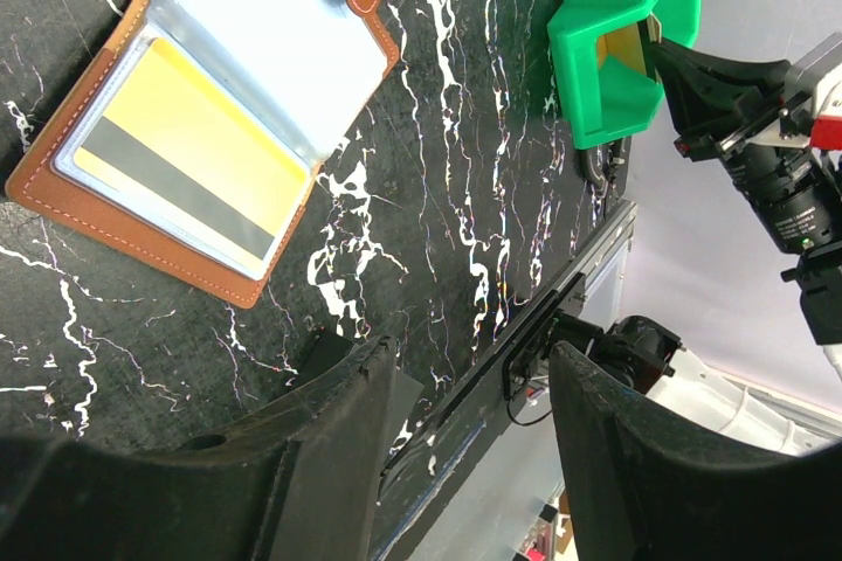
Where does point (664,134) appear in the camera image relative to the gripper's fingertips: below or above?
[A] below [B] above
[B] above
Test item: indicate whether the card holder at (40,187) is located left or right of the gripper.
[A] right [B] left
[B] left
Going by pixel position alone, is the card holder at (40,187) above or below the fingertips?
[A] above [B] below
[A] above
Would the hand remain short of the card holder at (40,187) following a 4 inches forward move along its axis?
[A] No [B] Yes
[A] No
